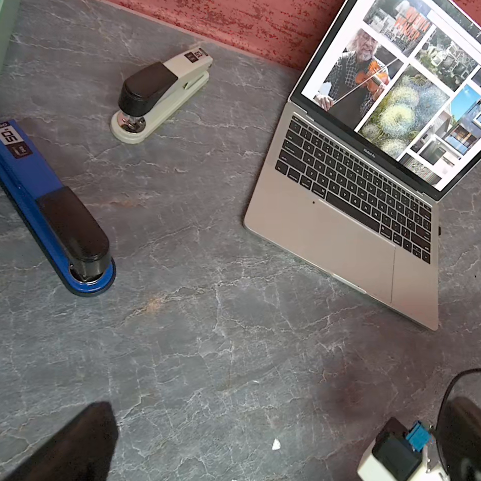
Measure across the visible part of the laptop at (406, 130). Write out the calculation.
Physical size ≈ 35.6 cm
Endpoints: (329, 273), (469, 17)
Apparent size = √((469 - 329)² + (273 - 17)²) = 292 px
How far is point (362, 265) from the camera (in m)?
0.45
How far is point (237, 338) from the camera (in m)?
0.34
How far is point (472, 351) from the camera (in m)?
0.50
